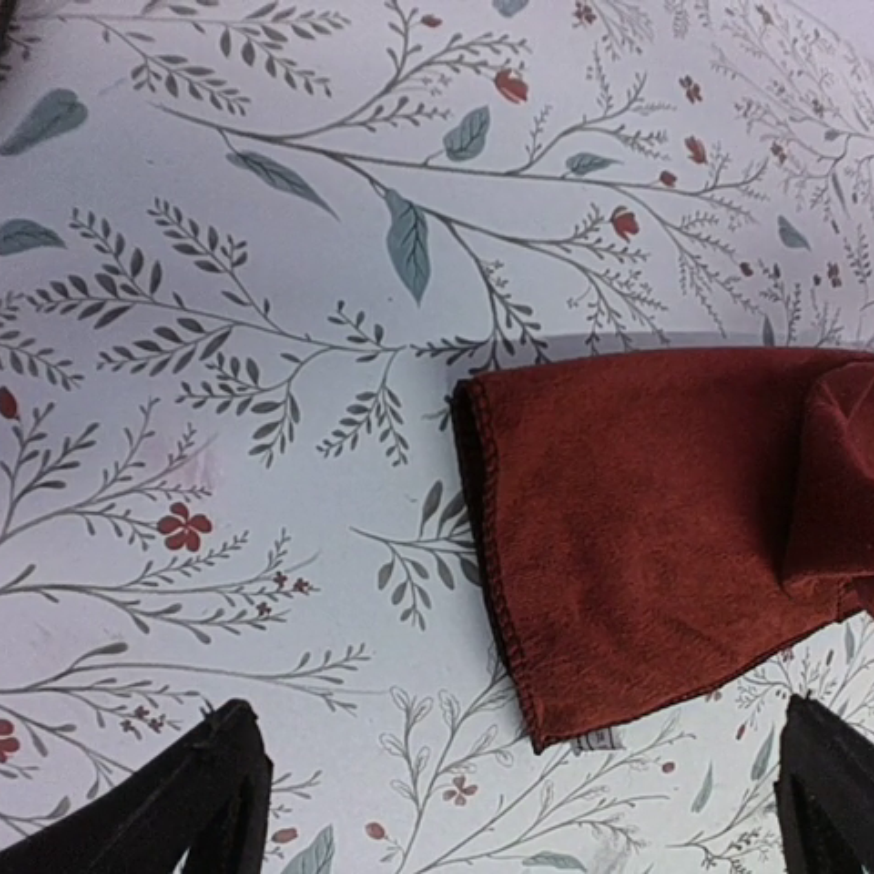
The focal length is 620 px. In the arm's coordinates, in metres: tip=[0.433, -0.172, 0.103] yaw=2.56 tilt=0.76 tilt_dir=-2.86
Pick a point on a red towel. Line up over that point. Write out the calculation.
Red towel: pixel (681, 510)
Spot straight below the gripper: (352, 628)
Error right in the image ≈ 0.131 m
Error up in the image ≈ 0.034 m
Image right, in the arm's axes = (cos(yaw), sin(yaw)) = (cos(2.56), sin(2.56)) = (-0.836, 0.549)
Image up, in the arm's axes = (-sin(yaw), cos(yaw)) = (-0.549, -0.836)
Move = error right × image right + error up × image up = 0.131 × (-0.836, 0.549) + 0.034 × (-0.549, -0.836) = (-0.128, 0.043) m
New position = tip + move = (0.433, -0.172) + (-0.128, 0.043) = (0.305, -0.129) m
Distance to move = √((-0.128)² + 0.043²) = 0.135 m
Already lined up (within 0.02 m)? 0.135 ≥ 0.02, so no
